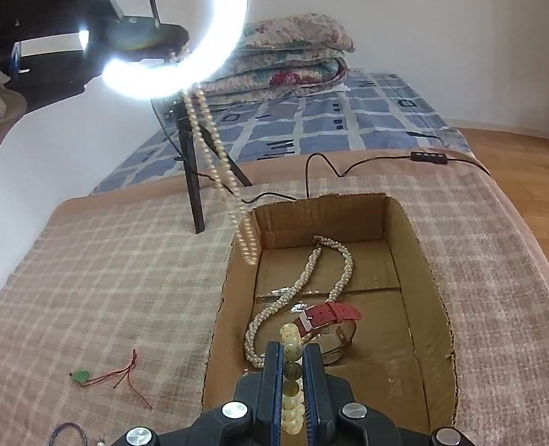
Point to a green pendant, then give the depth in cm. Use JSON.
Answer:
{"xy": [82, 375], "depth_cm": 28.0}

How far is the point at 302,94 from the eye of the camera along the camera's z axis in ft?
3.628

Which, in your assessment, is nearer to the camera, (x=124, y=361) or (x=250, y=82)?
(x=124, y=361)

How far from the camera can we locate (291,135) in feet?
2.557

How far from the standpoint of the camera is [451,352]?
173 mm

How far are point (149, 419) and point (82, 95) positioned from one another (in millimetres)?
931

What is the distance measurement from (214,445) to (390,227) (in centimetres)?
31.7

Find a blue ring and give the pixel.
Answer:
(67, 442)

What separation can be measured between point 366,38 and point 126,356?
1.628 meters

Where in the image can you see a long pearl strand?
(218, 157)

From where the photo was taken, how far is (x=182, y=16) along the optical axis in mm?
1328

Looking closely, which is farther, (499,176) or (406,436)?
(499,176)

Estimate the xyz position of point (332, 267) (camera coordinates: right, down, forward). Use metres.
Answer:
(0.065, 0.049, 0.335)

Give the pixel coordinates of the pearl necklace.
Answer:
(302, 277)

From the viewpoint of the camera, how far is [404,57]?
1.331 metres

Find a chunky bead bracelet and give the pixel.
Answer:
(290, 347)

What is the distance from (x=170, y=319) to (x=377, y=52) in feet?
5.148

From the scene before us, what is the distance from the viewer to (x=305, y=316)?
0.747 feet

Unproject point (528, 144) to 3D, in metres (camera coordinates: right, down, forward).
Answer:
(1.402, -0.512, 1.255)

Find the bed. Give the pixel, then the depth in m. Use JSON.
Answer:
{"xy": [85, 272], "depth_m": 0.445}

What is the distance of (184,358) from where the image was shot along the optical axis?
281 millimetres

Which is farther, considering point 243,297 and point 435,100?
point 435,100

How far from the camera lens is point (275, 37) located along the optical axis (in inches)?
37.61
